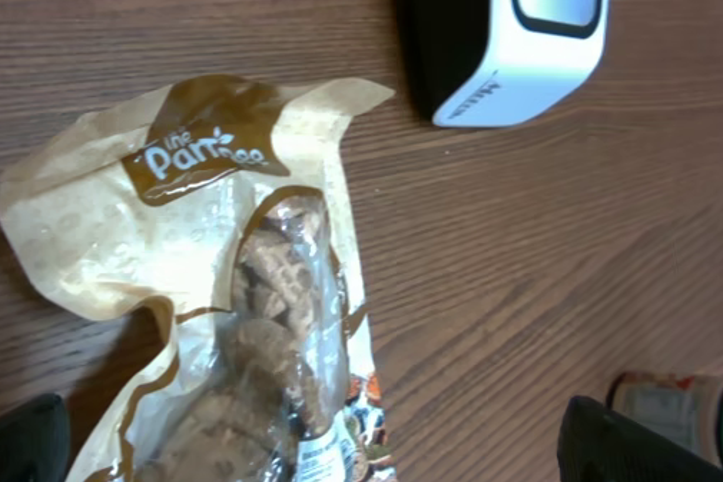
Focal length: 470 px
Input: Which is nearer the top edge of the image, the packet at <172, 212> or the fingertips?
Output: the packet at <172, 212>
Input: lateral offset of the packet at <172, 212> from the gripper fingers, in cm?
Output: left: 4.7 centimetres
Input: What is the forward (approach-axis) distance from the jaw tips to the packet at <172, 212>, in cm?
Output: 8.6 centimetres
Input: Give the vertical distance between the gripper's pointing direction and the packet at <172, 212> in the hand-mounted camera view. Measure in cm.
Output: up: 1.3 centimetres
